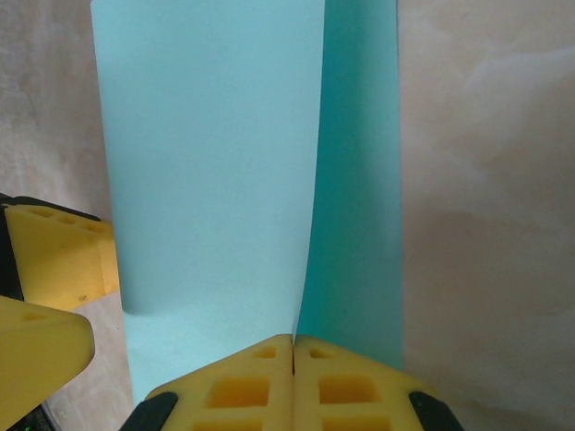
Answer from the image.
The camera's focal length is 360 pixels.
1. Tell me how far into the scene the point at <210, 160> sits, measured from the camera. Report lengths in inches. Round it. Digits only.
4
2. Which one is closer up, the point at <504, 340> or the point at <52, 279>?
point at <504, 340>
3. Give me the depth of the point at <43, 213>. Report lengths in inches. Round it. Digits only.
7
4. Need depth of the point at <413, 90> from the camera. Report lengths in inches. Round it. Digits only.
3
5. How far into the scene is the point at <98, 102>, counting from the camera? Report lengths in inches. Round it. Digits only.
7
6. Find the distance between the point at <486, 303> and the camera. Report lengths in inches. Round it. Digits only.
3
7. For the log: distance between the point at <52, 279> and the point at <98, 102>? Report lengths in inches. Round it. Digits only.
3
8. how far apart the point at <210, 160> and the point at <413, 90>
Report lengths in inches. Round it. Digits only.
2
